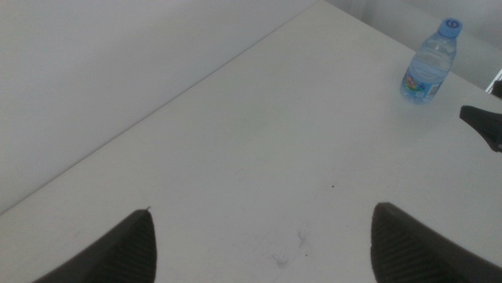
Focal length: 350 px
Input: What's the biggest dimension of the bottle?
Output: The longest side of the bottle is approximately 0.149m.
